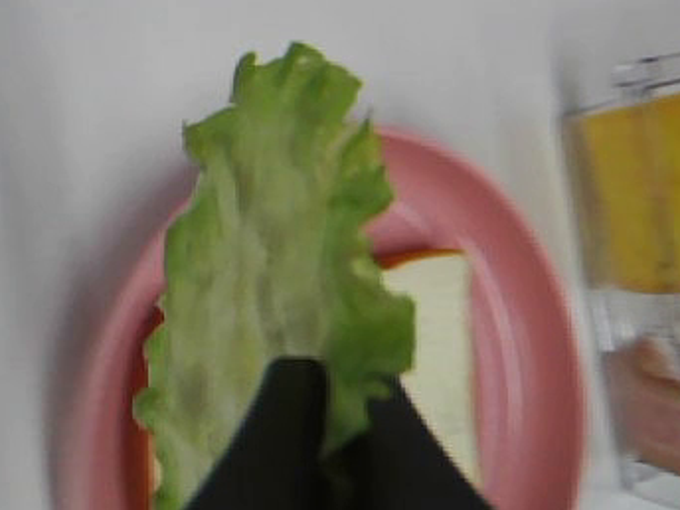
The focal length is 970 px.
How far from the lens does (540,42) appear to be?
0.44 metres

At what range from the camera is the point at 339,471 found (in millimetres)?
101

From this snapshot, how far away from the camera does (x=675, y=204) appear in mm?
396

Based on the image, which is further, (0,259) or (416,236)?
(416,236)

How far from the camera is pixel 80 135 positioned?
12.04 inches

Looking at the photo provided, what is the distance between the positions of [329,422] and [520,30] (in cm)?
35.7

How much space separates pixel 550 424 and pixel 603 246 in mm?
91

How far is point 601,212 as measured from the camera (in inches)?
17.16

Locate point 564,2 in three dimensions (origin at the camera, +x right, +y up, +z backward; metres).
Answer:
(0.104, 0.117, -0.449)

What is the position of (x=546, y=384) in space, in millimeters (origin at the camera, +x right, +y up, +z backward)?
(82, -51, -396)

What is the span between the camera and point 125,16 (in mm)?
317

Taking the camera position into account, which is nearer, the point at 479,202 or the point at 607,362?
the point at 479,202

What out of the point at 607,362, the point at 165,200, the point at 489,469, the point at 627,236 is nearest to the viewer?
the point at 165,200

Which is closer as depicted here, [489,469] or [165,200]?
[165,200]

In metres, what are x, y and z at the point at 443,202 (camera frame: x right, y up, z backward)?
(0.039, 0.020, -0.370)

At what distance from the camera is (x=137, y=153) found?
317mm

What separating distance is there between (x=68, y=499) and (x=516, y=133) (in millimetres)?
242

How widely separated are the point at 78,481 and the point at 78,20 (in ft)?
0.46

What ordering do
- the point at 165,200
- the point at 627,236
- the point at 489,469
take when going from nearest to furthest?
1. the point at 165,200
2. the point at 489,469
3. the point at 627,236

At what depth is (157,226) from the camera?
12.61 inches

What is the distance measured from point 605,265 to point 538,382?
76 millimetres

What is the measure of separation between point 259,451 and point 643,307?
36.0 centimetres

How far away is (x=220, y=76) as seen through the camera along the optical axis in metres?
0.34
